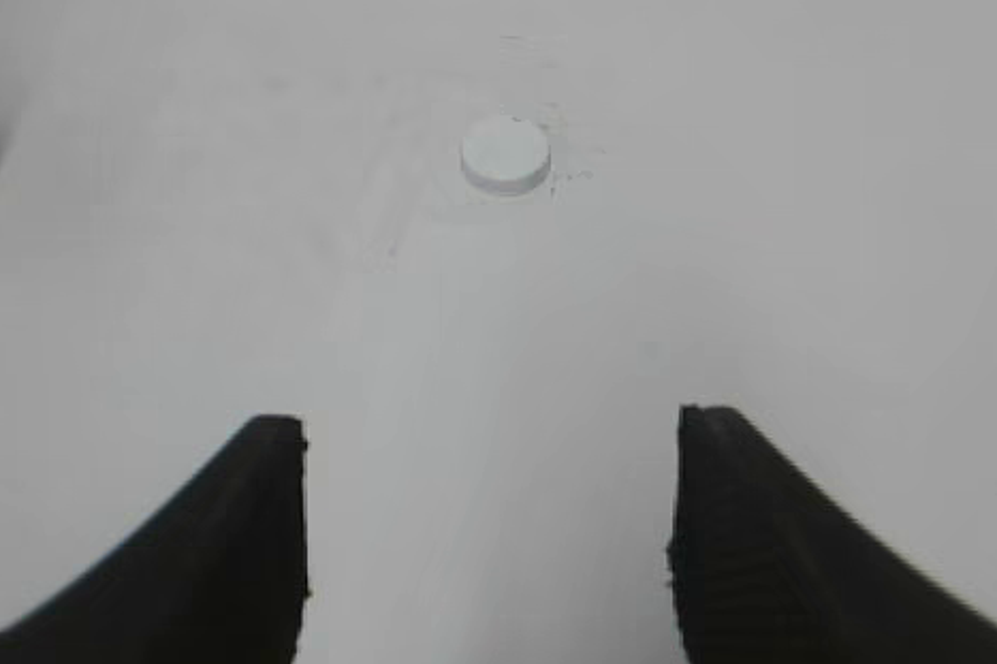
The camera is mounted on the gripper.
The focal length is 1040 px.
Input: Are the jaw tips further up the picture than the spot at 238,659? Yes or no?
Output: Yes.
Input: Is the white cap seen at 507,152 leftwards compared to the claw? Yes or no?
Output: No.
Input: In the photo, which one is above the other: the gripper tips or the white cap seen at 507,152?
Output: The white cap seen at 507,152.
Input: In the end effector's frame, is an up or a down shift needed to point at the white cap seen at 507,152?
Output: down
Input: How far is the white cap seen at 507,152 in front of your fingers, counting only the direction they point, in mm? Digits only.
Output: 330
